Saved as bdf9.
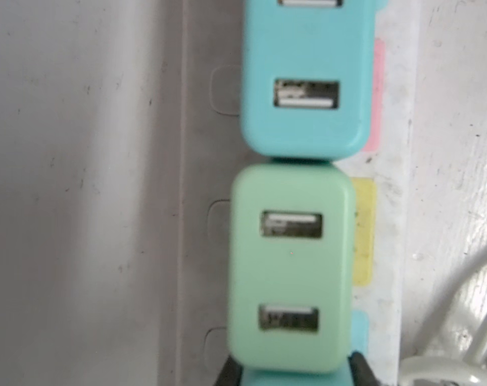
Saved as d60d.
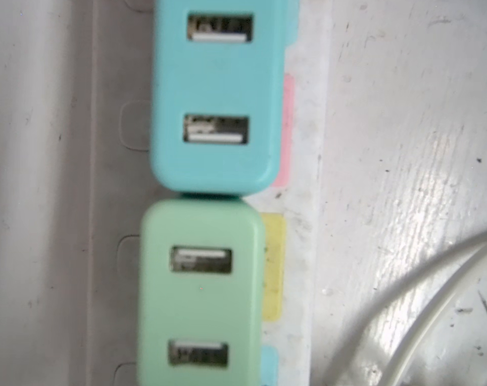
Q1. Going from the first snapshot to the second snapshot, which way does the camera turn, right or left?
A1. right

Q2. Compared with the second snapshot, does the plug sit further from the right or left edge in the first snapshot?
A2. left

